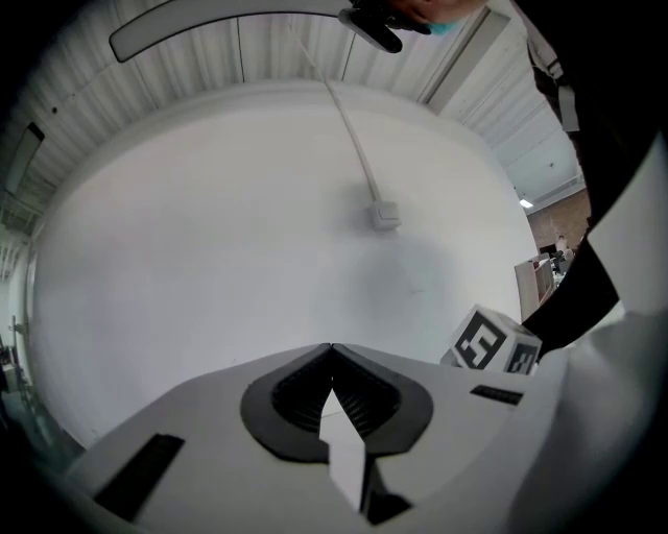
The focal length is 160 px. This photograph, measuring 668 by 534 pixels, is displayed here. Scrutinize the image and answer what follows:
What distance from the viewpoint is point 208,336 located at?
1.115ft

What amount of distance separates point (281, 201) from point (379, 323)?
1.523 feet

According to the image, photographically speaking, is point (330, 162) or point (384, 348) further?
point (330, 162)

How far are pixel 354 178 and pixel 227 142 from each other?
1.740ft

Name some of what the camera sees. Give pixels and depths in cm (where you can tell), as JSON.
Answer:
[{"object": "small white plug", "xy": [386, 217], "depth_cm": 44.7}, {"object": "cable", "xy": [356, 144]}, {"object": "white wall", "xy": [208, 229], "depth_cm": 39.0}]

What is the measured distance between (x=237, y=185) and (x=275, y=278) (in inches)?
13.27

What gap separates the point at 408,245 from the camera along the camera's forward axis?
49.9 cm

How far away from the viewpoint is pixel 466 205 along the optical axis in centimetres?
62.4

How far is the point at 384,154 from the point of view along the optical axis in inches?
22.52

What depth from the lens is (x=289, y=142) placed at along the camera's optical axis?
501 millimetres

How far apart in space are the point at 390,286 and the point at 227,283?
1.524ft

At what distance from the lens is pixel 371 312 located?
0.43 m

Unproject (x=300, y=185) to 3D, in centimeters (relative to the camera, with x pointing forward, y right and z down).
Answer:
(46.9, -10.1, -27.0)

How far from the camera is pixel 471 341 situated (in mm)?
126

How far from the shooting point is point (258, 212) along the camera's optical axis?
0.43 metres

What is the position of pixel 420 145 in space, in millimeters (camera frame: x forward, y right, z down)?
(652, 474, -662)

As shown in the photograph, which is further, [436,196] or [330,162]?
[436,196]

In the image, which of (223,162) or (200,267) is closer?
(200,267)
